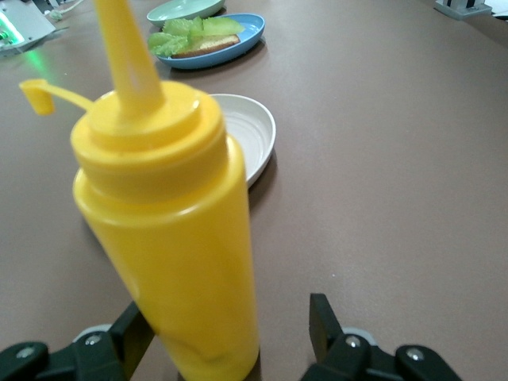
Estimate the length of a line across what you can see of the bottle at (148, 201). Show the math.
Real size ≈ 4.5 cm
Edge pixels: (95, 234), (239, 147)
Size in pixels = sqrt((239 - 95)^2 + (234 - 147)^2) = 168 px
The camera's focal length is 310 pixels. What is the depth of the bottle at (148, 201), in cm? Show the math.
Depth = focal length * real size / size in pixels = 310 * 4.5 / 168 = 8.3 cm
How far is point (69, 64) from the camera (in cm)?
67.7
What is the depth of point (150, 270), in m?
0.083
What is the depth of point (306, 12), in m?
0.595
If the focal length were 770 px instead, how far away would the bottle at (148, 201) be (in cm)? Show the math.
Depth = focal length * real size / size in pixels = 770 * 4.5 / 168 = 20.6 cm
